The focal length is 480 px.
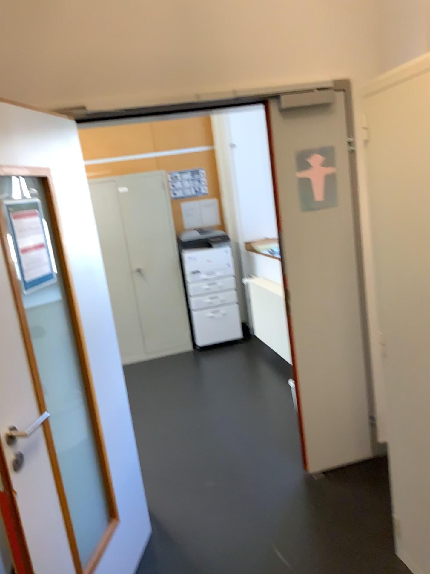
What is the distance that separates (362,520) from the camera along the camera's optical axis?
87.4 inches

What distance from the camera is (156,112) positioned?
217 centimetres

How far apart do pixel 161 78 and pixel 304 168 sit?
0.81m

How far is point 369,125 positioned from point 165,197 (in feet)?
11.2

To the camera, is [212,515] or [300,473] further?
[300,473]

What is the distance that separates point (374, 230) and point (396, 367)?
496 mm

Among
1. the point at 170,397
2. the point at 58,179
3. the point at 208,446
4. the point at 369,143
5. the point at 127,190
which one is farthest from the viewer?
the point at 127,190

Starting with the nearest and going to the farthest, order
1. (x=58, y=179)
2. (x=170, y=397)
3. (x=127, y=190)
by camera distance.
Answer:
1. (x=58, y=179)
2. (x=170, y=397)
3. (x=127, y=190)

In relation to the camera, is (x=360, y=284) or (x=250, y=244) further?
(x=250, y=244)

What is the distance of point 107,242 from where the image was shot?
4.79 meters

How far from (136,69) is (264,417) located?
92.0 inches

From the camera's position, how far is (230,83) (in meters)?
2.25

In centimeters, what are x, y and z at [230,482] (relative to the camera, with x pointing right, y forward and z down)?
(9, 263, 111)

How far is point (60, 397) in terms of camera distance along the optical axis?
5.78 ft

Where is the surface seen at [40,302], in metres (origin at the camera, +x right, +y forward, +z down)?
(-0.62, 1.70, 0.08)

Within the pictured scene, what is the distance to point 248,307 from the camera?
15.3ft

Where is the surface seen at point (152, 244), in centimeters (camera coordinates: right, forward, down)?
(-63, 487, -37)

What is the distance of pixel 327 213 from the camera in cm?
248

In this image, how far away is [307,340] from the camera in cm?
256

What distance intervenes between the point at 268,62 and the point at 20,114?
122 centimetres

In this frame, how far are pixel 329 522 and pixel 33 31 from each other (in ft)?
8.36

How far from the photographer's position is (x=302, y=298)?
250 cm

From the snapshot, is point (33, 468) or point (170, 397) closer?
point (33, 468)
